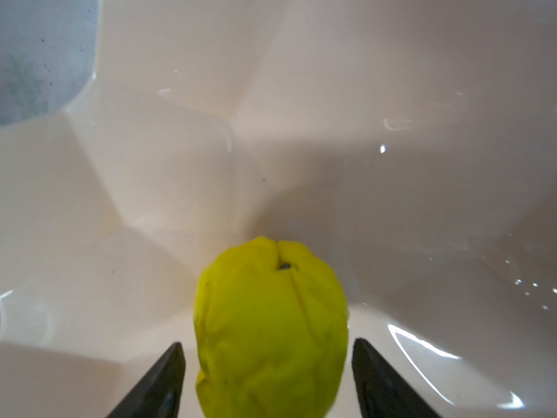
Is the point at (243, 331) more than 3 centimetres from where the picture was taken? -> yes
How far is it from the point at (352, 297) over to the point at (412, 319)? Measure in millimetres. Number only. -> 30
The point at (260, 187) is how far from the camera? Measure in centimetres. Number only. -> 9.8
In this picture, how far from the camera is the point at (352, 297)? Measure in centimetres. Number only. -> 12.2
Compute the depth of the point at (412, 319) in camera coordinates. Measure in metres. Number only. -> 0.120
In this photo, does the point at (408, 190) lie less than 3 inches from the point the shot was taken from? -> no
